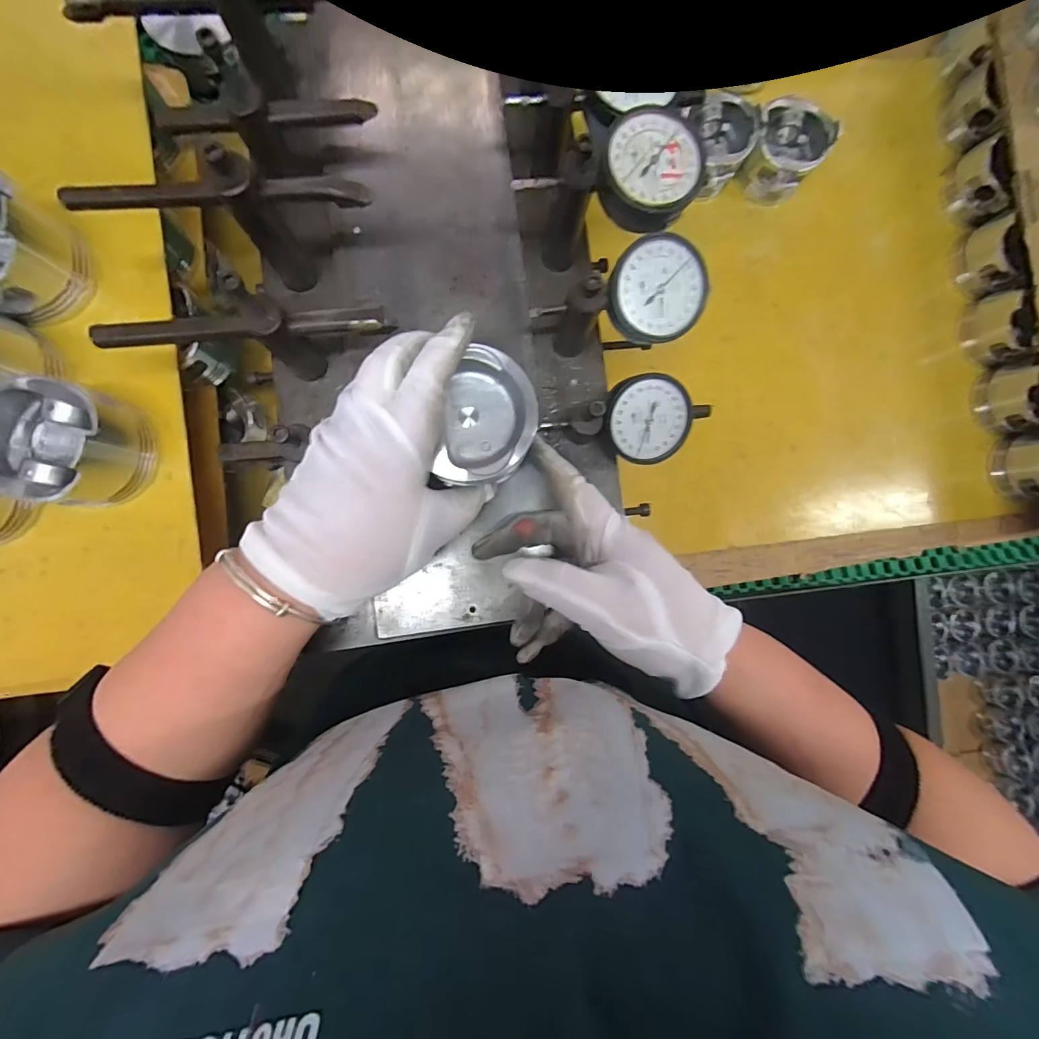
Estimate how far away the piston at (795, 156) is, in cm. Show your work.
Edge pixels: (802, 99), (769, 204)
Real span ≈ 10.7 cm
Apparent span = √((802 − 769)² + (204 − 99)²) = 110 px
Focal length ≈ 450 px
Distance = focal length × real span ÷ apparent span = 450 × 10.7 ÷ 110 = 43.8 cm
